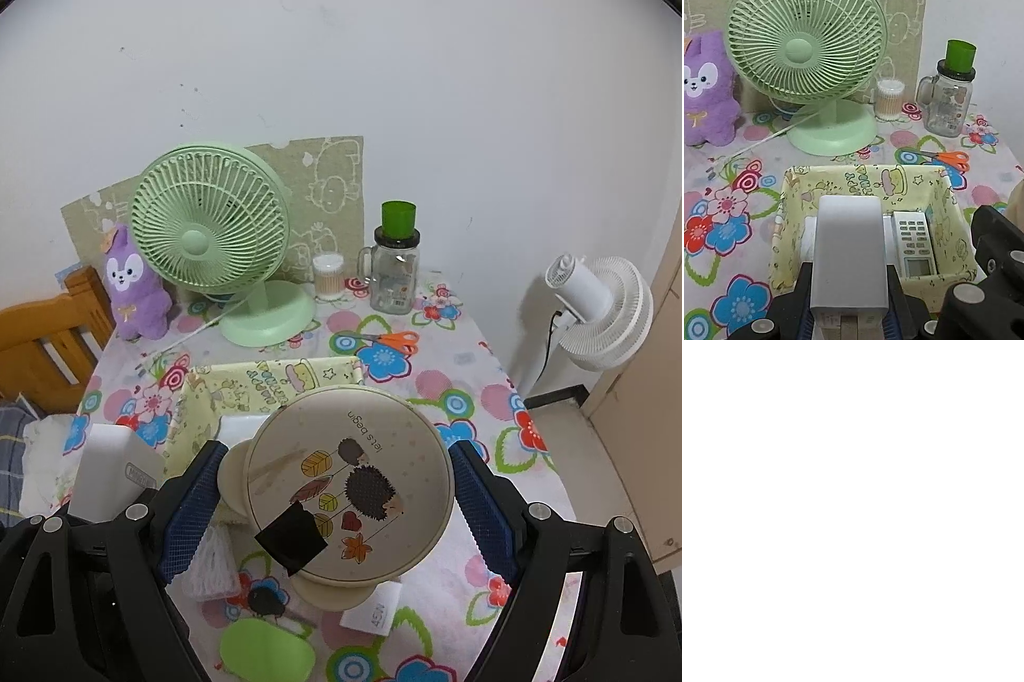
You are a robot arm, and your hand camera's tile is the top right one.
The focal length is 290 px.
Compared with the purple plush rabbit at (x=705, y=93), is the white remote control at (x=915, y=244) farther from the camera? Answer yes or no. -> no
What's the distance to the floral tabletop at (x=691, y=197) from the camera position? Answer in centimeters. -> 43.5
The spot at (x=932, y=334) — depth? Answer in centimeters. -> 6.7
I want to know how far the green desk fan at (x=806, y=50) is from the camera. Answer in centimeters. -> 33.4
